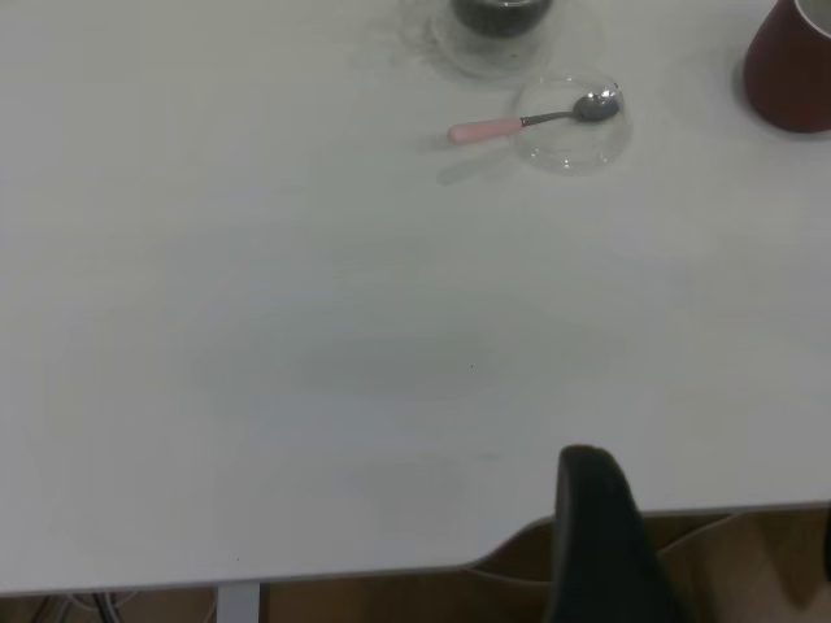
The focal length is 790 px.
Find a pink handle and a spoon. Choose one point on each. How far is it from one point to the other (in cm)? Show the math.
Pink handle: pixel (469, 133), depth ≈ 56.6 cm
Spoon: pixel (595, 107), depth ≈ 57.1 cm
Gap in the image plane ≈ 9.2 cm
Depth gap = 57.1 - 56.6 = 0.5 cm
Total distance = √(gap in the image plane² + depth gap²) = √(9.2² + 0.5²) = 9.2 cm
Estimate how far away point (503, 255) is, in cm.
52.9
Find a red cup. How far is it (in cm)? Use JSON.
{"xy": [788, 55], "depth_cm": 52.2}
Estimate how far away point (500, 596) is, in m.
1.134
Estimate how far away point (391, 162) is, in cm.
56.0
